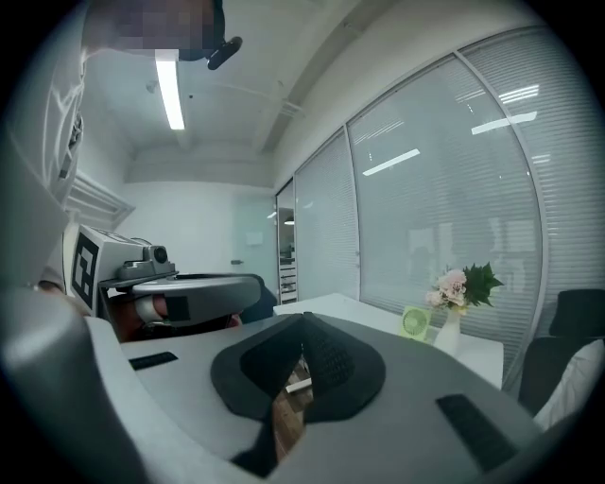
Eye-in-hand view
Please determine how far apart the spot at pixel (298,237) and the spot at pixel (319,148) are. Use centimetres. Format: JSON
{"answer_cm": 115.1}
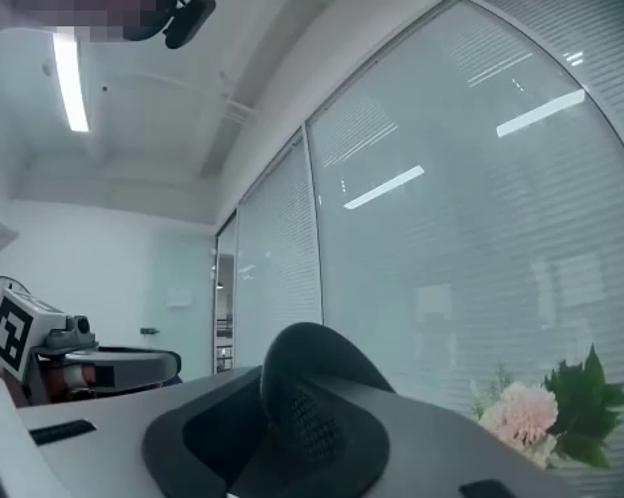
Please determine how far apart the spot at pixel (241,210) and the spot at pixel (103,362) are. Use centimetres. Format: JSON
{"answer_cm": 190.9}
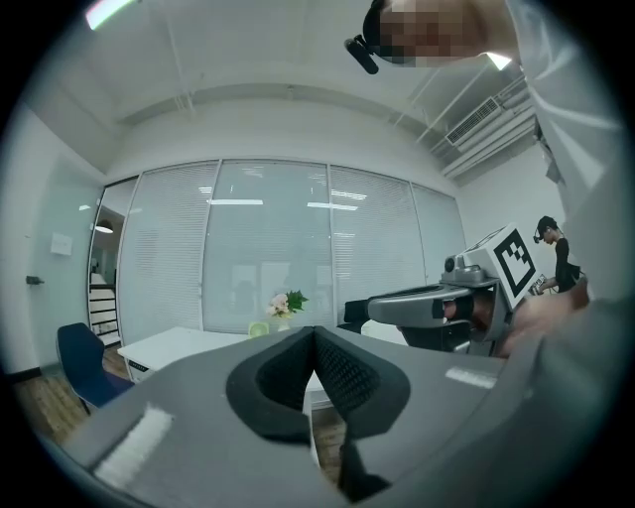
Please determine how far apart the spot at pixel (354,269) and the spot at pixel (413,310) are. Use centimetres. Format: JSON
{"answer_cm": 119.0}
